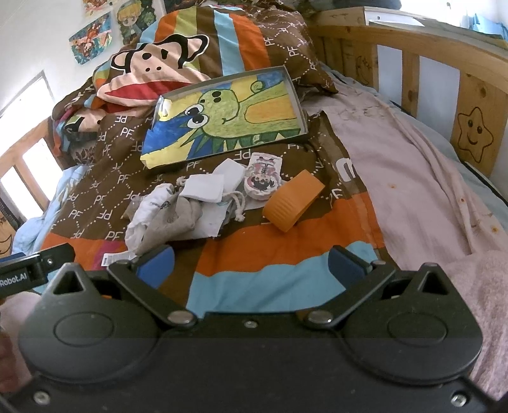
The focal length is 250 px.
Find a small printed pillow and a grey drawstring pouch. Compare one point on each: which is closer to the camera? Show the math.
Small printed pillow: pixel (261, 177), depth ≈ 36.7 cm
Grey drawstring pouch: pixel (182, 211), depth ≈ 32.2 cm
Comparison: 32.2 < 36.7
Closer: grey drawstring pouch
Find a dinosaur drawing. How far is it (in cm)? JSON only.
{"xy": [222, 117], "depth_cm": 54.0}
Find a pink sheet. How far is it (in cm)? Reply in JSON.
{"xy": [412, 190], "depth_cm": 30.9}
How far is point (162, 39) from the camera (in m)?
0.62
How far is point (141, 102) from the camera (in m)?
0.61
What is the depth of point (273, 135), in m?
0.48
